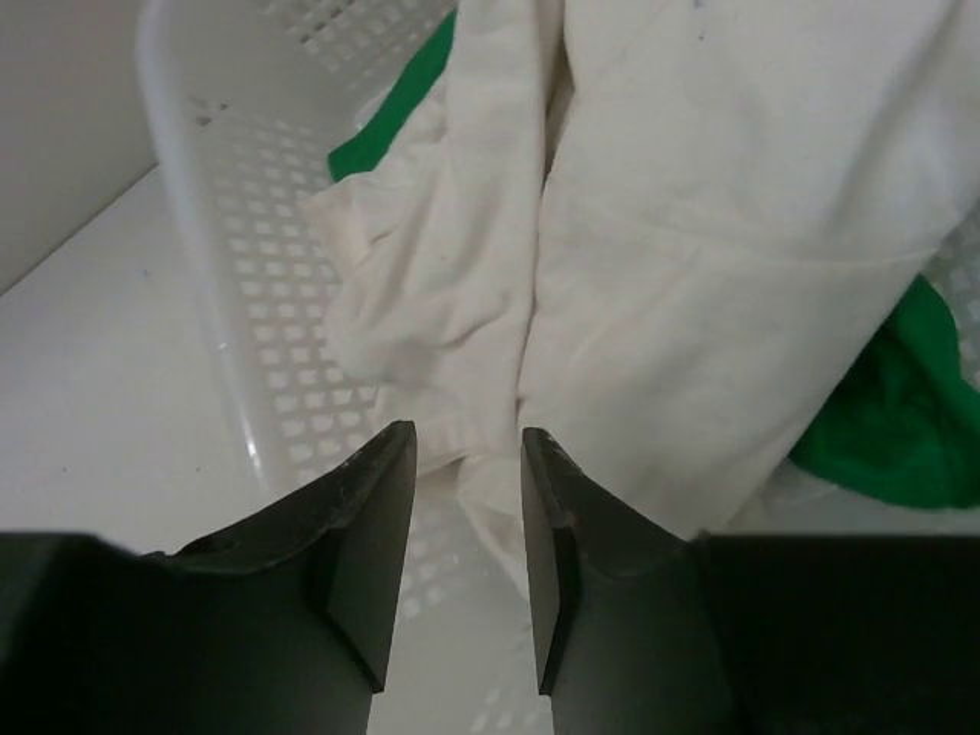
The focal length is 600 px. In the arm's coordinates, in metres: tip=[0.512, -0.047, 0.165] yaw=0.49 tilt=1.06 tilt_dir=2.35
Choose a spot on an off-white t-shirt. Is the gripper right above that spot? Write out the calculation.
Off-white t-shirt: at (691, 276)
Going straight down, the gripper lands at: (573, 441)
Gap right in the picture ≈ 0.046 m
Gap up in the picture ≈ 0.050 m
Picture right, in the arm's axes = (cos(yaw), sin(yaw)) = (cos(0.49), sin(0.49)) = (0.882, 0.471)
Picture up, in the arm's axes = (-sin(yaw), cos(yaw)) = (-0.471, 0.882)
Move = gap right · picture right + gap up · picture up = 0.046 · (0.882, 0.471) + 0.050 · (-0.471, 0.882) = (0.017, 0.066) m
Target = tip + move = (0.512, -0.047) + (0.017, 0.066) = (0.529, 0.019) m
Length of the move = √(0.017² + 0.066²) = 0.068 m
Lined up (within 0.02 m)? 0.068 ≥ 0.02, so no
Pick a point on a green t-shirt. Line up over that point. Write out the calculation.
Green t-shirt: at (895, 412)
Going straight down, the gripper lands at: (573, 441)
Gap right in the picture ≈ 0.103 m
Gap up in the picture ≈ 0.010 m
Picture right, in the arm's axes = (cos(yaw), sin(yaw)) = (cos(0.49), sin(0.49)) = (0.882, 0.471)
Picture up, in the arm's axes = (-sin(yaw), cos(yaw)) = (-0.471, 0.882)
Move = gap right · picture right + gap up · picture up = 0.103 · (0.882, 0.471) + 0.010 · (-0.471, 0.882) = (0.086, 0.057) m
Target = tip + move = (0.512, -0.047) + (0.086, 0.057) = (0.598, 0.010) m
Length of the move = √(0.086² + 0.057²) = 0.103 m
Already lined up (within 0.02 m)? 0.103 ≥ 0.02, so no
